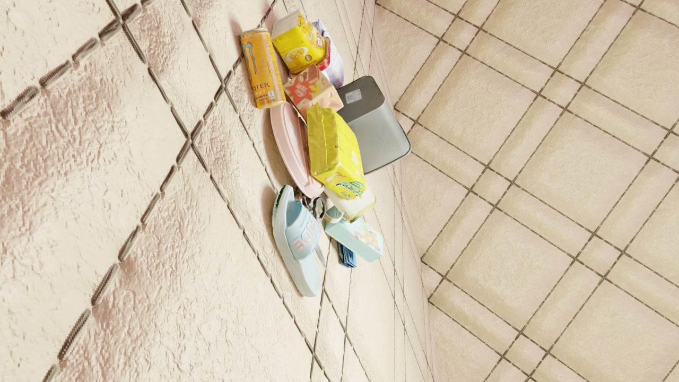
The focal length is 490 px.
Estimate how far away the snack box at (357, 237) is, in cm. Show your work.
Opposite edges: (326, 215), (382, 253)
Physical size ≈ 17.7 cm
Size in the image = sqrt((382 - 326)^2 + (253 - 215)^2) = 68 px
Distance = focal length * physical size / size in the image = 490 * 17.7 / 68 = 127.5 cm
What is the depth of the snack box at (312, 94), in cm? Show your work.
Opposite edges: (306, 68), (335, 111)
Physical size ≈ 11.9 cm
Size in the image = sqrt((335 - 306)^2 + (111 - 68)^2) = 52 px
Distance = focal length * physical size / size in the image = 490 * 11.9 / 52 = 112.1 cm
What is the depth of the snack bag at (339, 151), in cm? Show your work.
Opposite edges: (330, 108), (343, 198)
Physical size ≈ 20.9 cm
Size in the image = sqrt((343 - 330)^2 + (198 - 108)^2) = 91 px
Distance = focal length * physical size / size in the image = 490 * 20.9 / 91 = 112.5 cm
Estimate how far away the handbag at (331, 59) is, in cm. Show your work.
Opposite edges: (312, 23), (341, 87)
Physical size ≈ 20.5 cm
Size in the image = sqrt((341 - 312)^2 + (87 - 23)^2) = 70 px
Distance = focal length * physical size / size in the image = 490 * 20.5 / 70 = 143.5 cm
